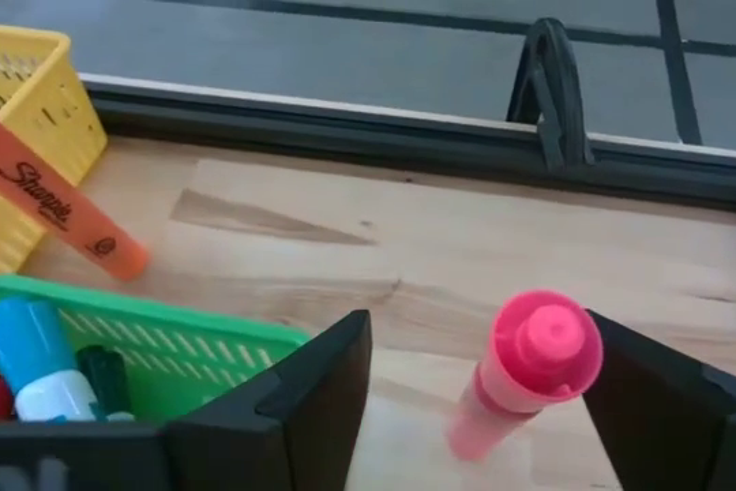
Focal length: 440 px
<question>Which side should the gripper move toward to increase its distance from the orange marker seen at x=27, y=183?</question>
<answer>Right.</answer>
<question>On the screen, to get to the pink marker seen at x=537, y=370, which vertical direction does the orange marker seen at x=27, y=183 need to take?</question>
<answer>Down.</answer>
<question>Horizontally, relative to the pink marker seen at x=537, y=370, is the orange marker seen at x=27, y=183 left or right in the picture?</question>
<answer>Left.</answer>
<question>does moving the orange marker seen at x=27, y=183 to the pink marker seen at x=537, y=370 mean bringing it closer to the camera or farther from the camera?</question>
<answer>Closer.</answer>
